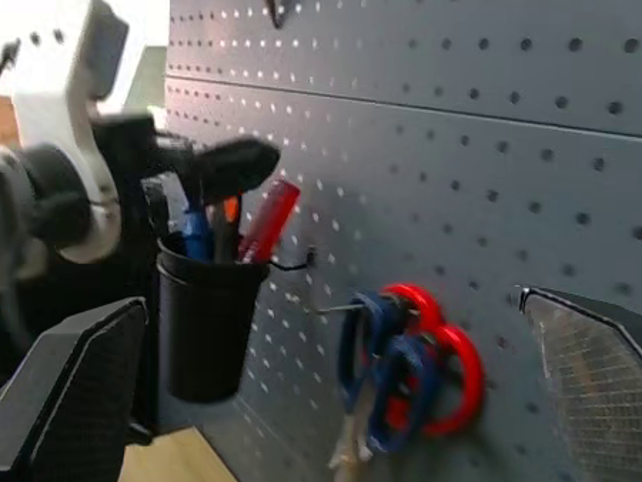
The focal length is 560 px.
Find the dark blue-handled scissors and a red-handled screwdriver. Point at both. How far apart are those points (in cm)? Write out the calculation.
Dark blue-handled scissors: pixel (385, 424), depth ≈ 36.0 cm
Red-handled screwdriver: pixel (268, 220), depth ≈ 38.6 cm
Offset across the image ≈ 15.3 cm
Depth offset = 38.6 − 36.0 = 2.6 cm
Straight-line distance = √(offset across the image² + depth offset²) = √(15.3² + 2.6²) = 15.5 cm
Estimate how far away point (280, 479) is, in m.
0.503
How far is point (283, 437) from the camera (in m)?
0.491
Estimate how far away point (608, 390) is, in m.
0.080
